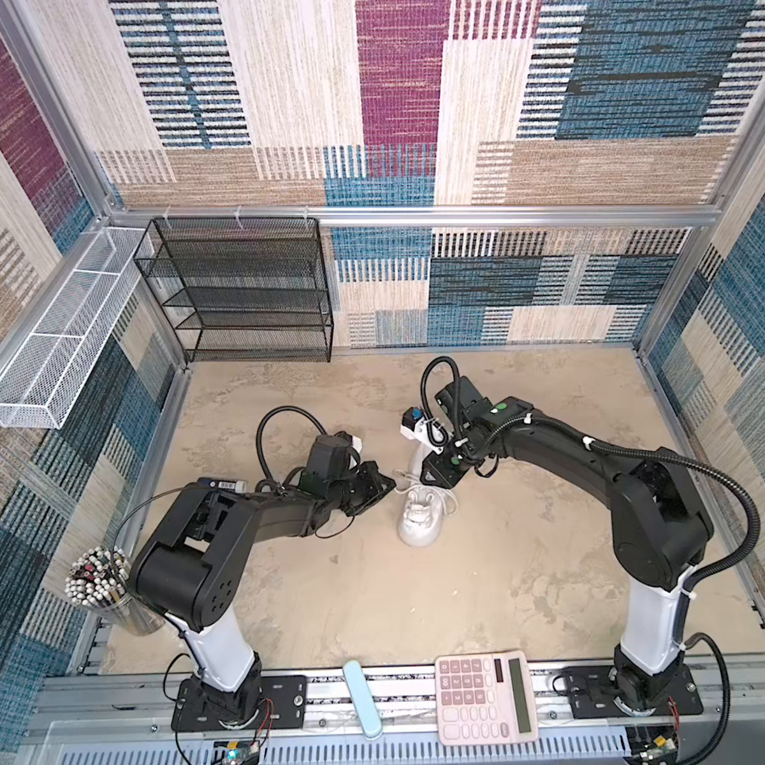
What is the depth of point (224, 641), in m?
0.579
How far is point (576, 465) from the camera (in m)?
0.575
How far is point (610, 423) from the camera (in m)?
1.080
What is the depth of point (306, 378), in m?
1.180
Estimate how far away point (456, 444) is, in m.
0.714
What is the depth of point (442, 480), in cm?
80.6
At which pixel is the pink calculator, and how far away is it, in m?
(496, 688), 0.739 m
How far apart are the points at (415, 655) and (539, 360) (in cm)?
73.6
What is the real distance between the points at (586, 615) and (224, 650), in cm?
59.2
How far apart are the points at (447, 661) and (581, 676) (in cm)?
21.3
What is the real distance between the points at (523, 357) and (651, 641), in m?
0.732
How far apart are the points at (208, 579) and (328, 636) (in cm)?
41.0
